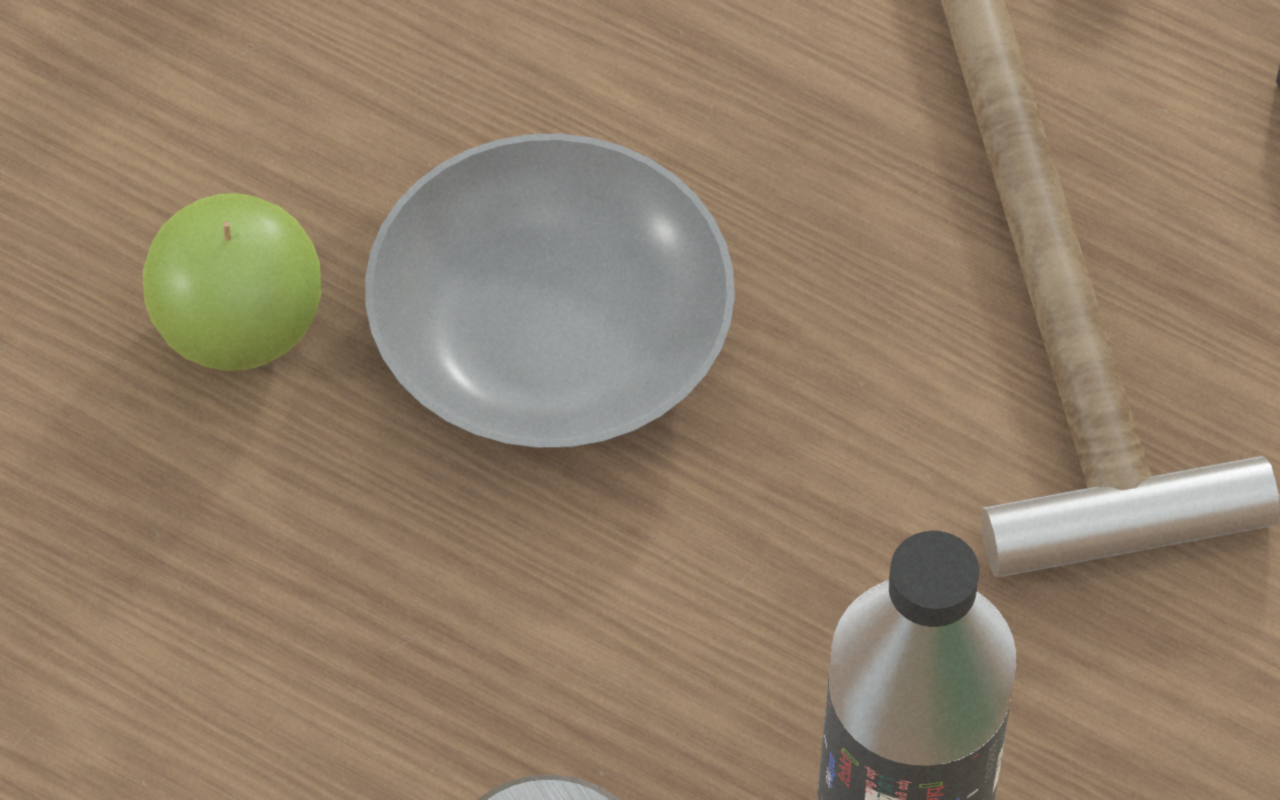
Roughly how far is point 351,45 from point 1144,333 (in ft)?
1.119

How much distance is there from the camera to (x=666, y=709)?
6.428ft

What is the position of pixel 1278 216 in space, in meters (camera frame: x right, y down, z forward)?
(0.253, -0.073, 2.075)

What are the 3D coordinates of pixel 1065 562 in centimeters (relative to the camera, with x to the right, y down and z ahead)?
(16.1, 6.2, 198.1)

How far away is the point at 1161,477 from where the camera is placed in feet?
6.516

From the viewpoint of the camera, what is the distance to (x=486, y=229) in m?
2.057

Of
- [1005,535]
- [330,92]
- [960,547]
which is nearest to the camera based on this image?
[960,547]

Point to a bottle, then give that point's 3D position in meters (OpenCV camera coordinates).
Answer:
(919, 683), at (0.095, 0.097, 1.781)

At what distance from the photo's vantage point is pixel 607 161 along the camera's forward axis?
2053 mm

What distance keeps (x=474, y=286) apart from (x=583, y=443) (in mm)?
100

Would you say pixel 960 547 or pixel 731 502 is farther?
pixel 731 502

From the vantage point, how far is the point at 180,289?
6.519ft

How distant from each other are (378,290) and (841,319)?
0.182 meters

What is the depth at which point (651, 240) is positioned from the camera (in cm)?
205.2

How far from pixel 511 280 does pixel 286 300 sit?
0.103 meters

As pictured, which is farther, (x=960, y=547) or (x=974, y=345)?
(x=974, y=345)

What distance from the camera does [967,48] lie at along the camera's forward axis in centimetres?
208.9

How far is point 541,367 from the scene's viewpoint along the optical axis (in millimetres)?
2030
